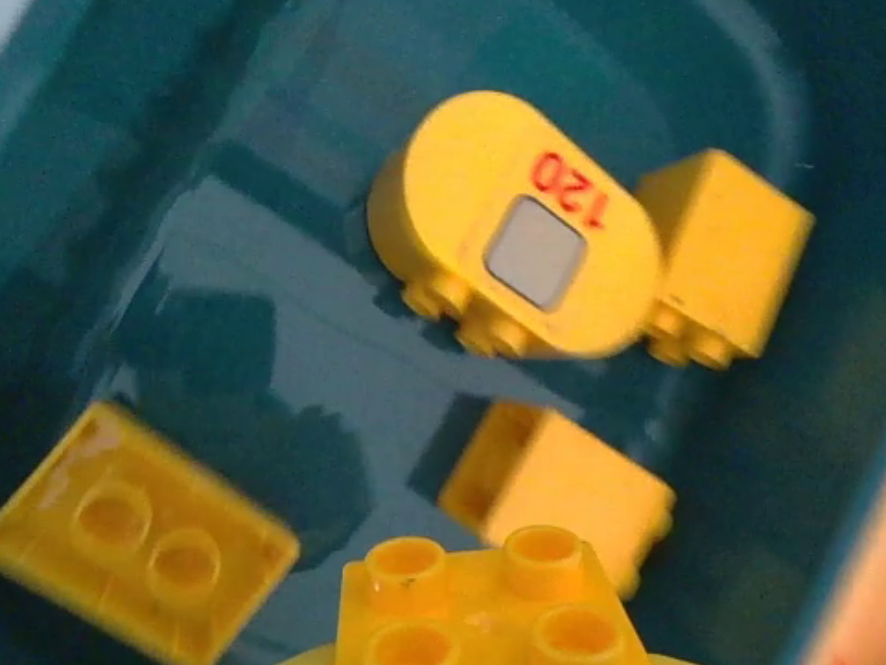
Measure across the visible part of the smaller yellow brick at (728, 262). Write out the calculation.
Actual span: about 4.8 cm
Opposite edges: (720, 151), (736, 357)
Span in the image = sqrt((736 - 720)^2 + (357 - 151)^2) = 207 px
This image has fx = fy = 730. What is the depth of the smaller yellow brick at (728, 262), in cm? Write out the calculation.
Depth = focal length * actual span / span in the image = 730 * 4.8 / 207 = 16.9 cm
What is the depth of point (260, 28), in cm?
14.8
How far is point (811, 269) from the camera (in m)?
0.19
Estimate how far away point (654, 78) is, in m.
0.19
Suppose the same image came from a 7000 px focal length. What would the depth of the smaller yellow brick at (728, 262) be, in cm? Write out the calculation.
Depth = focal length * actual span / span in the image = 7000 * 4.8 / 207 = 162.3 cm
